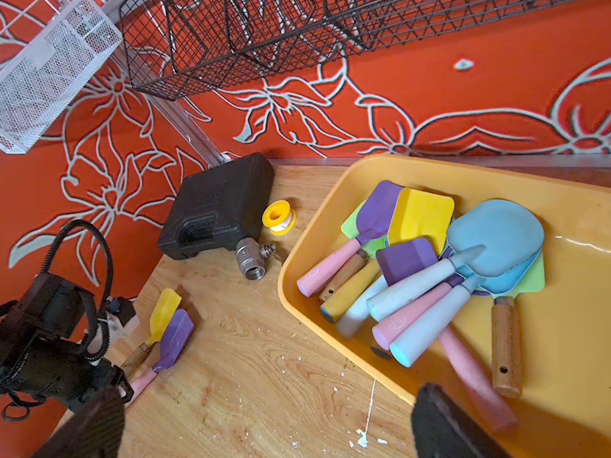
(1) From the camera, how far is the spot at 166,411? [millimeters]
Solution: 532mm
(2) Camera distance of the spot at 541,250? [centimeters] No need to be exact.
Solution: 40cm
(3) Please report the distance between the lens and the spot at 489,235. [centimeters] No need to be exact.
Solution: 40cm
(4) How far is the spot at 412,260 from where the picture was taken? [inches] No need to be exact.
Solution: 17in
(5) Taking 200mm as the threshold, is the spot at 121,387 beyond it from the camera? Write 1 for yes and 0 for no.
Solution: 1
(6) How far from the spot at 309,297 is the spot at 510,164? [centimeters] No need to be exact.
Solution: 33cm
